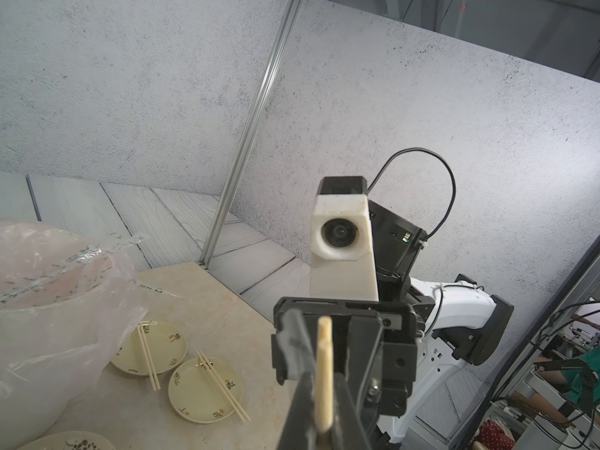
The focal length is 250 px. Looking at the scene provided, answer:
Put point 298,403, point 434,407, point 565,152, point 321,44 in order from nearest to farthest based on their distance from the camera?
1. point 298,403
2. point 565,152
3. point 434,407
4. point 321,44

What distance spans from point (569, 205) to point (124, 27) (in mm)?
1014

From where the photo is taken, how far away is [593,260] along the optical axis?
1.686 ft

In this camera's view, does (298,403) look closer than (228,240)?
Yes

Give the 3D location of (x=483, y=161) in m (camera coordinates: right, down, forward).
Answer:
(0.470, -0.151, 0.622)

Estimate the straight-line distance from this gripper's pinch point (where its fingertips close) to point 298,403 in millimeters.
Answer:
20

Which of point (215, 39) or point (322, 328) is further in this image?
point (215, 39)

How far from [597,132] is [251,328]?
38.39 inches

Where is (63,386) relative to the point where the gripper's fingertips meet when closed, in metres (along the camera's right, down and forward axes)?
(-0.255, 0.105, 0.181)

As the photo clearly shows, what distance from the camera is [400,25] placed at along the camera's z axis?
694 mm

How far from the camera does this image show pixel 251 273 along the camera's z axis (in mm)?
922

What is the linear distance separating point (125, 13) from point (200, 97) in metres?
0.214

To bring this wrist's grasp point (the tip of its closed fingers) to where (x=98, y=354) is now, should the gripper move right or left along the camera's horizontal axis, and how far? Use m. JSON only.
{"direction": "left", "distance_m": 0.248}

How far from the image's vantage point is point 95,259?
377 mm

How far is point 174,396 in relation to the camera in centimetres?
48.5

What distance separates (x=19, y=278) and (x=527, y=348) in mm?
979

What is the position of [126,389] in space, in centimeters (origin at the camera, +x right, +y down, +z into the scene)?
(-32.2, 28.7, 47.2)

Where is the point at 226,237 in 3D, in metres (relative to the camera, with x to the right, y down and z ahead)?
(-0.272, 0.051, 0.967)

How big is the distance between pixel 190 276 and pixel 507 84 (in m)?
1.030

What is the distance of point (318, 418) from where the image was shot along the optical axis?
0.218 feet

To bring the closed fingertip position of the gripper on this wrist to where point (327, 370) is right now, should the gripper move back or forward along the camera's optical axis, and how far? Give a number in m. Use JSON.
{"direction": "back", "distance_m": 0.019}

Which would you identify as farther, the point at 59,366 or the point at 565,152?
the point at 565,152

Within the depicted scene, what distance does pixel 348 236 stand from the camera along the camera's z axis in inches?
5.51

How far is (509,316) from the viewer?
381 millimetres

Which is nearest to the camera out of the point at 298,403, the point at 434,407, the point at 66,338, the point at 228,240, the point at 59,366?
the point at 298,403

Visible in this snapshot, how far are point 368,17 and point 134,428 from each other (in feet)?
3.391

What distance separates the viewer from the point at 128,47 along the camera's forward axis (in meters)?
0.544
